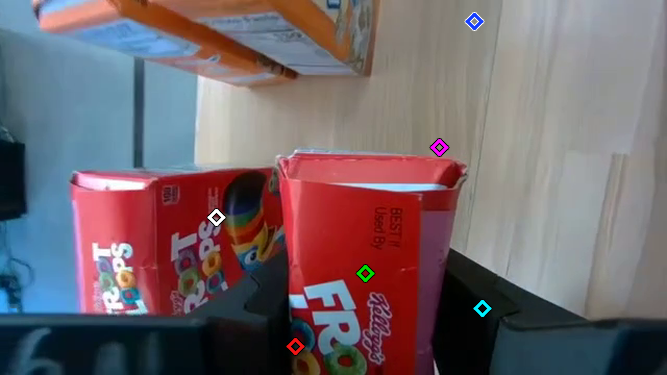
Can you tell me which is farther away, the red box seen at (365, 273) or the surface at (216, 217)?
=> surface at (216, 217)
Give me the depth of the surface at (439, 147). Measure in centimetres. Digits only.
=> 18.7
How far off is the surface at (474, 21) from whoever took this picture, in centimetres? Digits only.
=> 17.5
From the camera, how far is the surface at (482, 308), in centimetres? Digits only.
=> 6.3
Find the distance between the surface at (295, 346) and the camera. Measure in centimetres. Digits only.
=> 6.7
